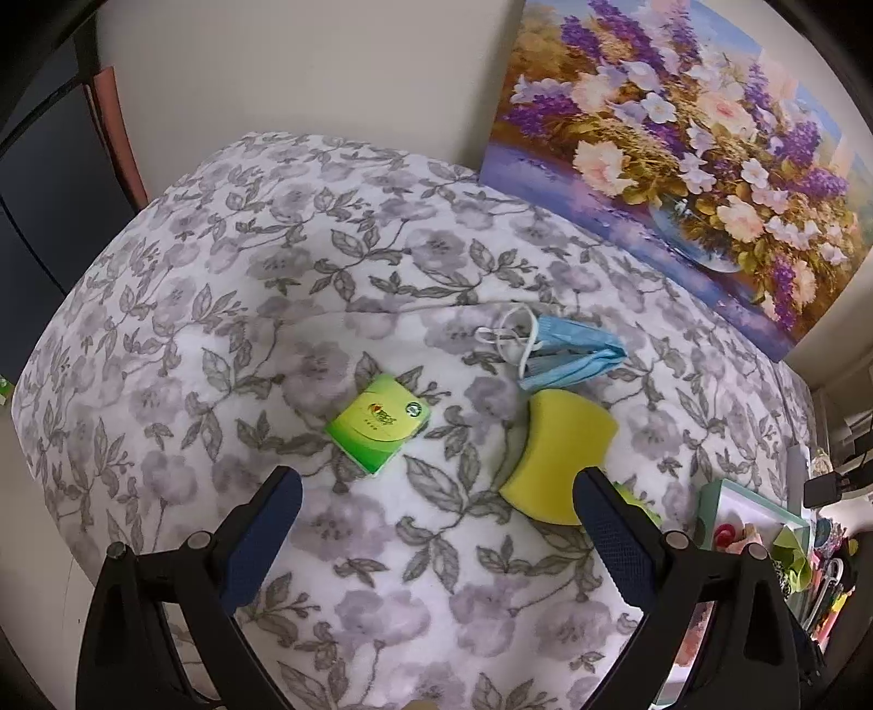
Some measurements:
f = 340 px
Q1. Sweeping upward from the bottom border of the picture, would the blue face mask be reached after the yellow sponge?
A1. Yes

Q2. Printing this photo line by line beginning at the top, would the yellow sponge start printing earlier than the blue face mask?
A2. No

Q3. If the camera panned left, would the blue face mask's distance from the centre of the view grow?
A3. Yes

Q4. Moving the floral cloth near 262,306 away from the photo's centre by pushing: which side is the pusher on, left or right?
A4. Right

